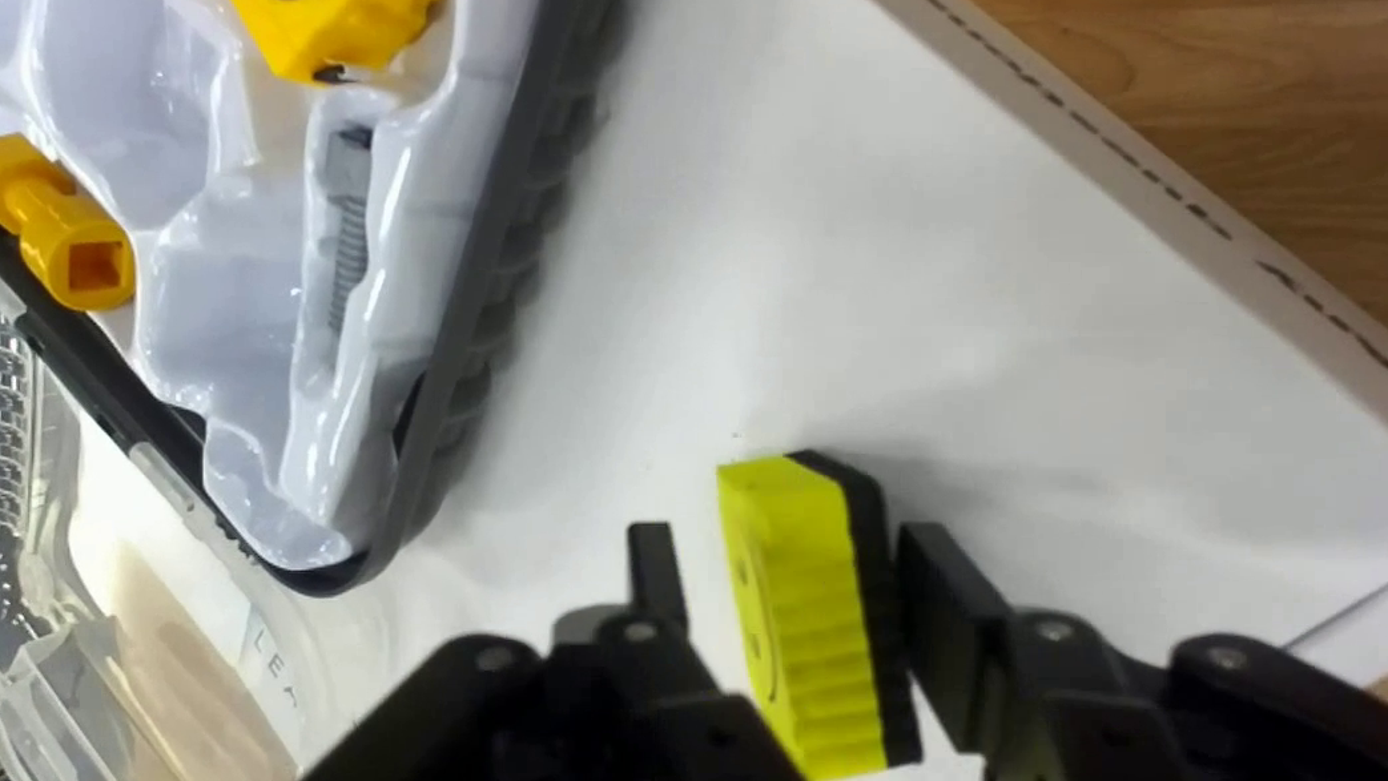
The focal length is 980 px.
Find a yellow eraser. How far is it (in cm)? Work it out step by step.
Position in the image: (805, 611)
Edges: (791, 455), (847, 779)
Size in pixels = sqrt((847 - 791)^2 + (779 - 455)^2) = 329 px
Real size: about 6.0 cm
Depth = focal length * real size / size in pixels = 980 * 6.0 / 329 = 17.9 cm
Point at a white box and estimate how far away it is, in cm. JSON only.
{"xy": [1000, 317], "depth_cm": 16.7}
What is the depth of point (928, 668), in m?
0.15
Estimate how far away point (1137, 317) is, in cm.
15.2
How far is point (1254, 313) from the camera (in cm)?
14.3
